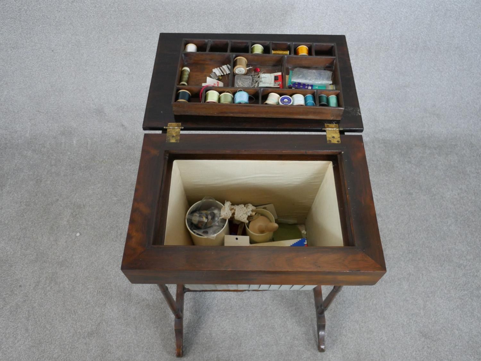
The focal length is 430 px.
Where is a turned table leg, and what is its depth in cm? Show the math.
Pixel: (321, 313)
Edge pixels: (319, 351), (320, 286)
Apparent size = sqrt((320 - 319)**2 + (351 - 286)**2) = 65 px
True size ~ 15.0 cm
Depth = focal length * true size / apparent size = 430 * 15.0 / 65 = 99.2 cm
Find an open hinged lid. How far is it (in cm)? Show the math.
Pixel: (268, 64)
Edge pixels: (150, 83), (354, 85)
Apparent size = sqrt((354 - 150)**2 + (85 - 83)**2) = 204 px
True size ~ 41.1 cm
Depth = focal length * true size / apparent size = 430 * 41.1 / 204 = 86.6 cm
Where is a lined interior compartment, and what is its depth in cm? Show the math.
Pixel: (259, 188)
Edge pixels: (171, 188), (337, 201)
Apparent size = sqrt((337 - 171)**2 + (201 - 188)**2) = 167 px
True size ~ 33.8 cm
Depth = focal length * true size / apparent size = 430 * 33.8 / 167 = 87.0 cm
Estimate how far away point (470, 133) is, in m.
1.331
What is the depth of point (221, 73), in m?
0.895
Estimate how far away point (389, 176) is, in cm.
125.2
